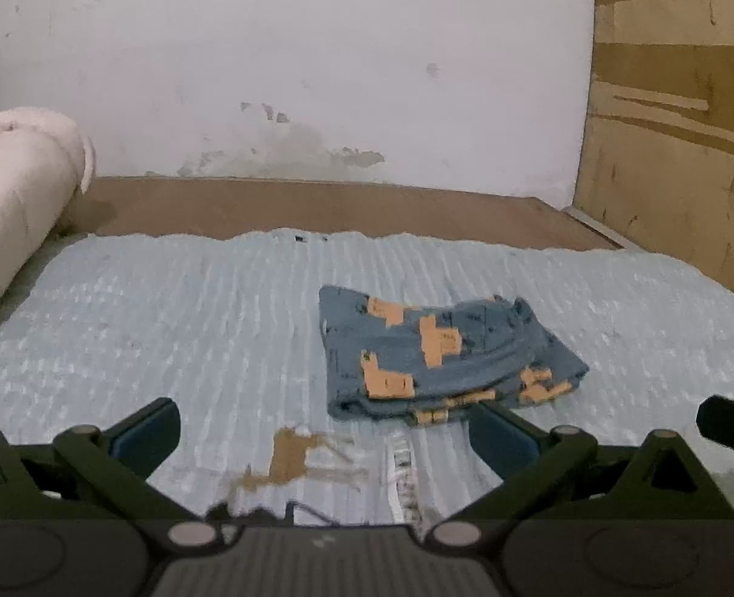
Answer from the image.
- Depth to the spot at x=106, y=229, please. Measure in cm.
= 87.5
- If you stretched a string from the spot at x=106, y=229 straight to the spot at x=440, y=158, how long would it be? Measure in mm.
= 1070
